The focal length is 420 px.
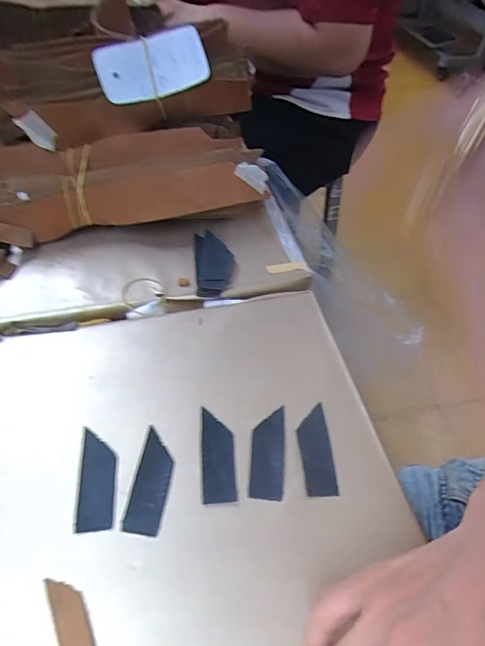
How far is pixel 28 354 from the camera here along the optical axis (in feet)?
1.057

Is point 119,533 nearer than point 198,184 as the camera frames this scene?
Yes

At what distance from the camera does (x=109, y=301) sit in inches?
14.19

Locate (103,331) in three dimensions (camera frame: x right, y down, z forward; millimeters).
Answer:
(-113, 7, 341)

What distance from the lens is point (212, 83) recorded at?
1.372 ft

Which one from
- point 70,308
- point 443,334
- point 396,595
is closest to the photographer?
point 396,595

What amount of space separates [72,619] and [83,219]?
31.1cm

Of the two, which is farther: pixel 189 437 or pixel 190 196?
pixel 190 196

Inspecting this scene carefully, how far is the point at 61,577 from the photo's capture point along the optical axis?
23.3 centimetres

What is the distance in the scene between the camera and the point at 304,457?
11.26 inches

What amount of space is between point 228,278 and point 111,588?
244 mm

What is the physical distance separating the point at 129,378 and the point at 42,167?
0.718ft

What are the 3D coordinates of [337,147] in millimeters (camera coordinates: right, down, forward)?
(190, -351, 839)

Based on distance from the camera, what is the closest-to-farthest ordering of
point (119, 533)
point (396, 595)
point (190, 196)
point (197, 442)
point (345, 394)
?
point (396, 595) → point (119, 533) → point (197, 442) → point (345, 394) → point (190, 196)

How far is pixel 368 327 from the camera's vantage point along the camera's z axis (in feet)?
1.551

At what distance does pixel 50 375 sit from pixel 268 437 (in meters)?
0.167

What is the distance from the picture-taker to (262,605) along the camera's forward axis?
23.3 cm

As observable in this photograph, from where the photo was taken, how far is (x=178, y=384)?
317 mm

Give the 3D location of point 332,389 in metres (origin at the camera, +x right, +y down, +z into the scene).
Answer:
(0.069, 0.051, 0.319)

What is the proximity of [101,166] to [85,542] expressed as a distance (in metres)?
0.308

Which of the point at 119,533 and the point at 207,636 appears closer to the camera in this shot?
the point at 207,636

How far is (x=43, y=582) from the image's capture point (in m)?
0.229

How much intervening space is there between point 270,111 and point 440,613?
772mm
